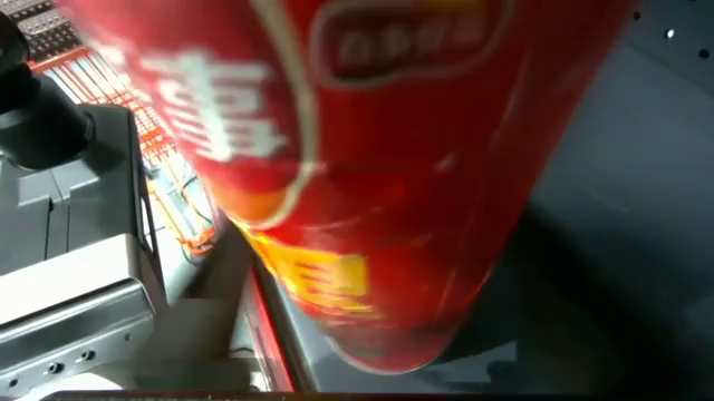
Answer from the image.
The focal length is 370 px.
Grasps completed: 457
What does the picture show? It shows a close, blurry view of a red drink container with grey machinery beside it.
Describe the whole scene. A blurry red drink container with Chinese-style lettering fills the middle of the view, very close to the camera. Grey and black machine parts and an orange-red grid of bars are on the left. A smooth, dark grey surface with shadows is on the right.
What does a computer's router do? Directs data between networks
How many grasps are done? 457 grasps
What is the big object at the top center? It is a red drink container, likely a can, with white and yellow markings.
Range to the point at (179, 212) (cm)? 122.7 cm
